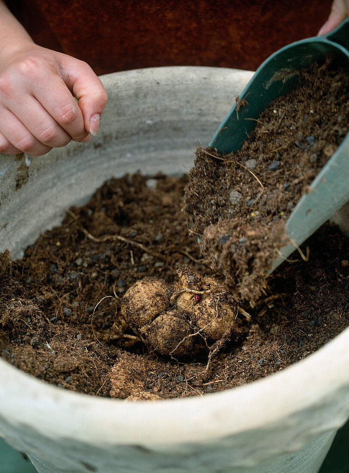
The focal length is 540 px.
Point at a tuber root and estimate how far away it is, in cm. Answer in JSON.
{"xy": [180, 313], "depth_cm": 46.5}
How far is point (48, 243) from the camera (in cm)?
55.1
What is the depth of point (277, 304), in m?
0.47
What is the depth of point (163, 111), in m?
0.57
